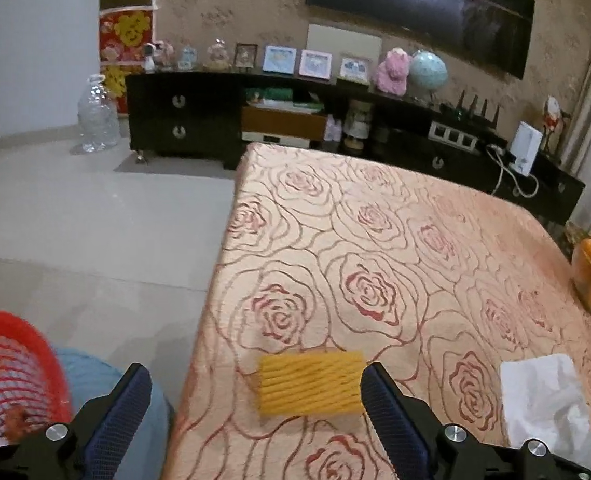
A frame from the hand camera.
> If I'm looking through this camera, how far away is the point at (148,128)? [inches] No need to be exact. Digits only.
49
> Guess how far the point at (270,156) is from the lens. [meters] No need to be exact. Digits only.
0.54
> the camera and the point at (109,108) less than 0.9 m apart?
no
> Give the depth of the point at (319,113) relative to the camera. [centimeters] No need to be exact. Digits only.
132
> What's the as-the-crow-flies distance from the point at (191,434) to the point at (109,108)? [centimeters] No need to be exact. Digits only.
179
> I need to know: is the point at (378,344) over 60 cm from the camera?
no
